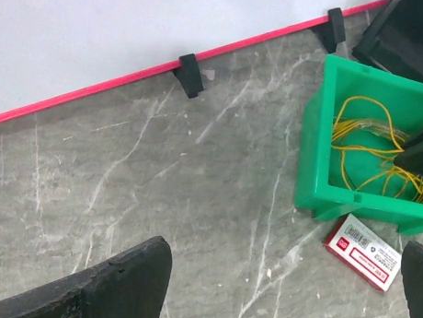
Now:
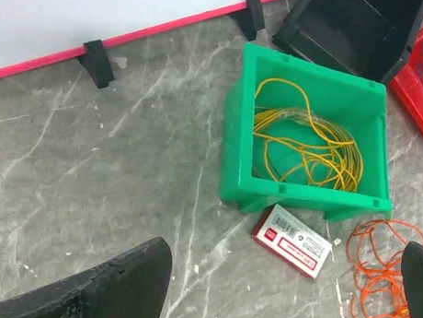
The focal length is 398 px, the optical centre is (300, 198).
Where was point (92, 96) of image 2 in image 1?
[183, 105]
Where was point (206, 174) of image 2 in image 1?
[282, 182]
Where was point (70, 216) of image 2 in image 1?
[158, 215]
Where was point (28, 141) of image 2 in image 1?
[127, 145]
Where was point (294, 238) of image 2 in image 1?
[366, 249]
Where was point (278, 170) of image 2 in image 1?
[353, 181]
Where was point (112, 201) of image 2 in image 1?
[195, 203]
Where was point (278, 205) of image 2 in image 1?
[351, 214]
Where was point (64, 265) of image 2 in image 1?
hidden
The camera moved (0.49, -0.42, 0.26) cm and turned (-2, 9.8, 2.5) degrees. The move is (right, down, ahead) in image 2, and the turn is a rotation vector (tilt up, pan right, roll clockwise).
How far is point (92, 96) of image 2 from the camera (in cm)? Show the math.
Match in image 1: (183, 105)
Lens distortion: small
Corrected for the turn = (183, 105) rotated by (2, -9.8, -2.5) degrees = (98, 90)
Disparity in x = 98 − 92 = 6 px, too small to triangulate
Depth ≈ 32.4 cm
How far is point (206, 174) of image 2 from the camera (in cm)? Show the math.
Match in image 1: (282, 182)
Lens distortion: small
Corrected for the turn = (282, 182) rotated by (2, -9.8, -2.5) degrees = (211, 170)
Disparity in x = 211 − 206 = 5 px, too small to triangulate
Depth ≈ 35.6 cm
